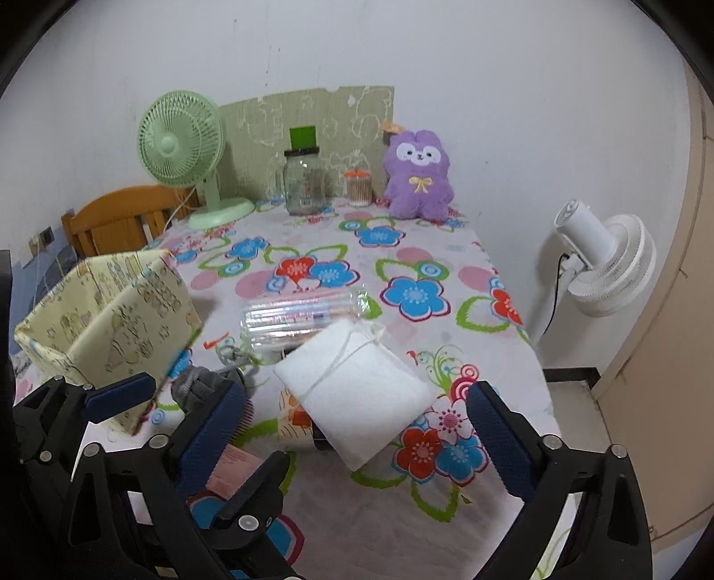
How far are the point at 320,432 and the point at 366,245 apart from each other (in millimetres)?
314

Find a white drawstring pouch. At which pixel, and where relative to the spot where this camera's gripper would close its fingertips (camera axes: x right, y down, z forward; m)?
[357,388], offset (0.000, 0.012, 0.029)

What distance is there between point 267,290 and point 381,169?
0.438 metres

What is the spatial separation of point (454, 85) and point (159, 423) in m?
0.757

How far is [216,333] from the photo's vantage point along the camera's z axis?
0.269 meters

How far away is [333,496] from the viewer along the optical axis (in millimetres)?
146

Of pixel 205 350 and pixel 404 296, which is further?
pixel 404 296

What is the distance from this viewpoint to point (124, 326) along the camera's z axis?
0.163m

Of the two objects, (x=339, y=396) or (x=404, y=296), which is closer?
(x=339, y=396)

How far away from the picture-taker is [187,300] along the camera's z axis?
24.8 cm

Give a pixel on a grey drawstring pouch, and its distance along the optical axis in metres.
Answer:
(196, 388), 0.172 metres

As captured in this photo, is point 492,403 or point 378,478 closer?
point 492,403

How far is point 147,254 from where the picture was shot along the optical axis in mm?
220

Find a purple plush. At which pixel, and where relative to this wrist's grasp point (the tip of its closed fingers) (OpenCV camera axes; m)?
(417, 174), offset (0.119, -0.288, 0.346)

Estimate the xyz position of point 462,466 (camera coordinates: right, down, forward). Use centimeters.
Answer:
(7.5, 11.1, 15.6)

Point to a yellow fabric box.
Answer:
(106, 321)

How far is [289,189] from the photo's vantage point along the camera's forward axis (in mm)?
508

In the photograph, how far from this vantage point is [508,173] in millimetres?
541

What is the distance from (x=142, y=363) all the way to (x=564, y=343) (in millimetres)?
1203

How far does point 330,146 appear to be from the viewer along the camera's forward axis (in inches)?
22.58

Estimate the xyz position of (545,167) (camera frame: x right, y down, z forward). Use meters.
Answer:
(0.479, -0.349, 0.503)
